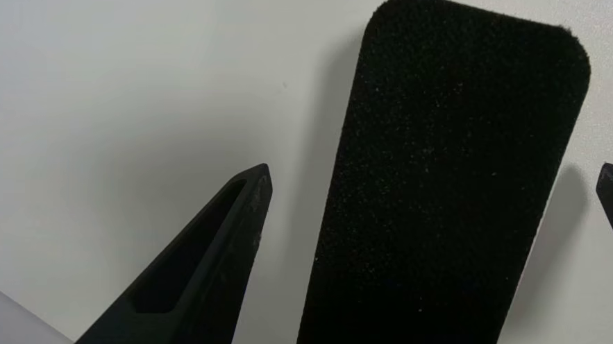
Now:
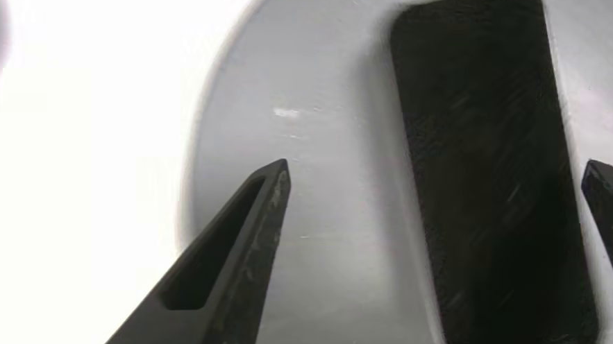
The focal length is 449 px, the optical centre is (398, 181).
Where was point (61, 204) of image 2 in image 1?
out of view
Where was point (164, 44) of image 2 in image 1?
out of view
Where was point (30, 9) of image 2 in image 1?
out of view
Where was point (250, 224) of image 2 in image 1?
on the gripper
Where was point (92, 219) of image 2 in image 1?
out of view
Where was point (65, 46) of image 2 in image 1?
out of view
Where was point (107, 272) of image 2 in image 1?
out of view
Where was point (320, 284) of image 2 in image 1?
out of view
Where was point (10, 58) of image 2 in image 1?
out of view
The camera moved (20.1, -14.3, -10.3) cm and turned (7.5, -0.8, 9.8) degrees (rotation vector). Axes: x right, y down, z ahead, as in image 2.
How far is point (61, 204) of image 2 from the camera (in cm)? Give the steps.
In image 1: out of view, so can't triangulate
Depth by eye ≈ 23.0 cm
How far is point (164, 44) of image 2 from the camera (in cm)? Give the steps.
In image 1: out of view, so can't triangulate
Depth by eye ≈ 20.9 cm
